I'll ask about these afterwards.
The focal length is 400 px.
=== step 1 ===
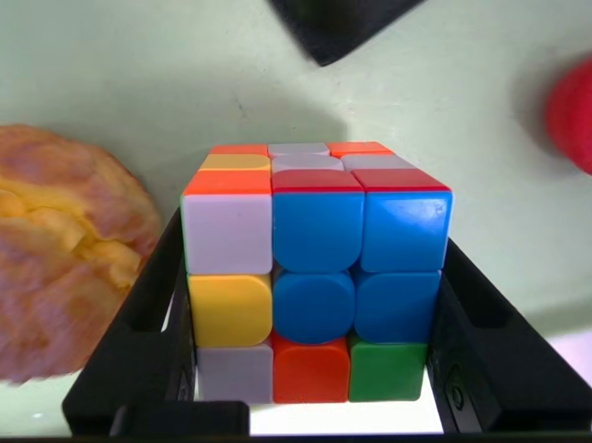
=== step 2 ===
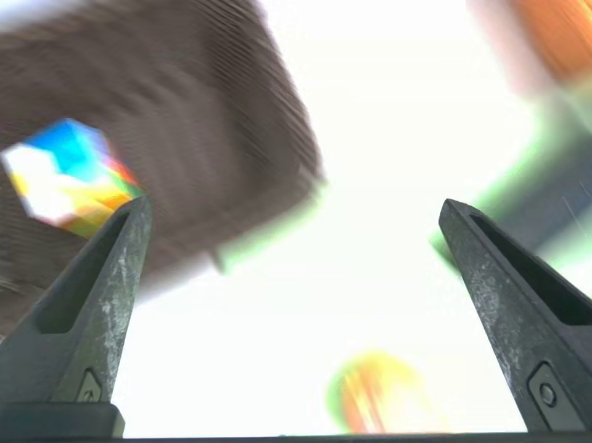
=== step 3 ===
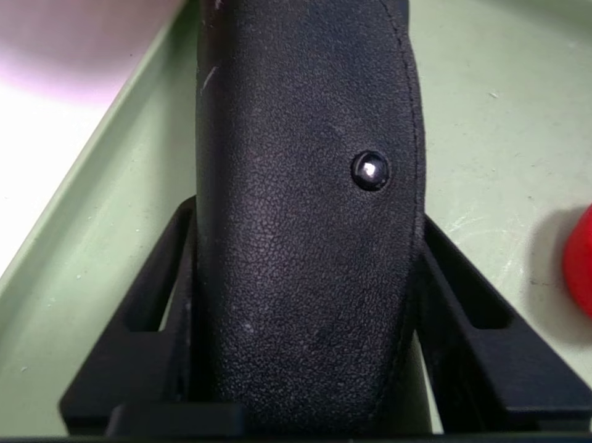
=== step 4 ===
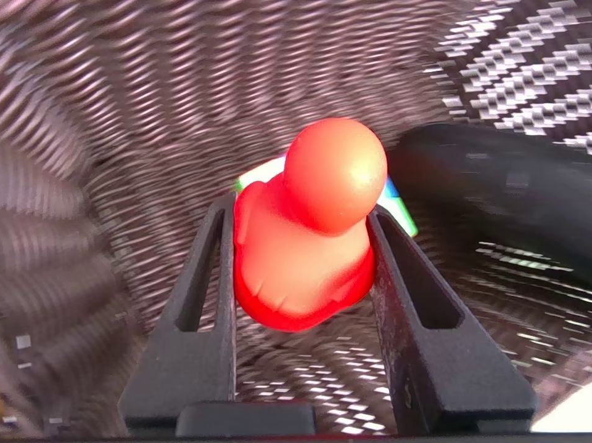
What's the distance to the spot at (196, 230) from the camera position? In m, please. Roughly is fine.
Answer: 0.21 m.
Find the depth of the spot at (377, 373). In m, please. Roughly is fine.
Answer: 0.18 m.
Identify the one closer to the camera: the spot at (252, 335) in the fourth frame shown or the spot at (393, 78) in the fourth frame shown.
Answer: The spot at (252, 335) in the fourth frame shown.
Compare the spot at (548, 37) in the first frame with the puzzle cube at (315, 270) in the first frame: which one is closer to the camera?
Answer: The puzzle cube at (315, 270) in the first frame.
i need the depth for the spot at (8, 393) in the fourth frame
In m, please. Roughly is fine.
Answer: 0.09 m.
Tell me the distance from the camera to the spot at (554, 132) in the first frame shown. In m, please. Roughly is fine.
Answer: 0.14 m.
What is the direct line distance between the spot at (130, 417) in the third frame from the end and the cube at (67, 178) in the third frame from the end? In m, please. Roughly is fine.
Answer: 0.19 m.
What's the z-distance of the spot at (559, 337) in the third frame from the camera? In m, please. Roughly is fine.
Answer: 0.13 m.
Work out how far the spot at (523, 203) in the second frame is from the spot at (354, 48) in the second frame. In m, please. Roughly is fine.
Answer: 0.20 m.
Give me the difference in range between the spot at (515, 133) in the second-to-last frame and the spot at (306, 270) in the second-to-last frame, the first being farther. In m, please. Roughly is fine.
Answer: 0.06 m.
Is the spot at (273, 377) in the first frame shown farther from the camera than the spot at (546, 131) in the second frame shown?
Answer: No.
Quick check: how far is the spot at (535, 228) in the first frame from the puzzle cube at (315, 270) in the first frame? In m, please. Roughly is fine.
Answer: 0.12 m.
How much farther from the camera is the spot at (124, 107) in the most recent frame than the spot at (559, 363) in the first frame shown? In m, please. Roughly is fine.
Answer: 0.10 m.
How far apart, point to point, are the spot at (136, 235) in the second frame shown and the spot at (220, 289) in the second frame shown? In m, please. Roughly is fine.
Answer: 0.22 m.
